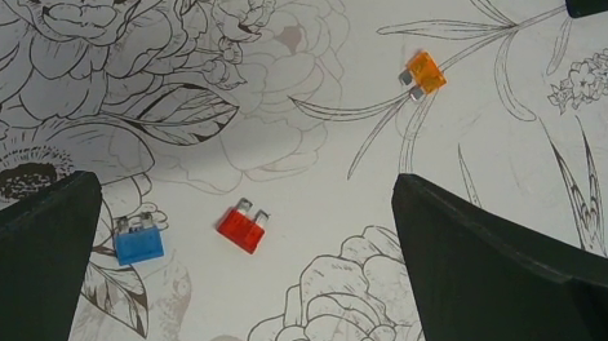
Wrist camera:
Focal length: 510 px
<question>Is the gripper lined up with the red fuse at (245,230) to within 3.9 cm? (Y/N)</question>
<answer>N</answer>
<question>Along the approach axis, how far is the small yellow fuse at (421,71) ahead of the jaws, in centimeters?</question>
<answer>9.9</answer>
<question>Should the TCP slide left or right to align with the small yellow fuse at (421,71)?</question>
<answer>right</answer>
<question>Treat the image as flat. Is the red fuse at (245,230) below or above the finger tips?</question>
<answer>below</answer>
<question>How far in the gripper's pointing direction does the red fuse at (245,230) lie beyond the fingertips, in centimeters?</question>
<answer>2.6</answer>
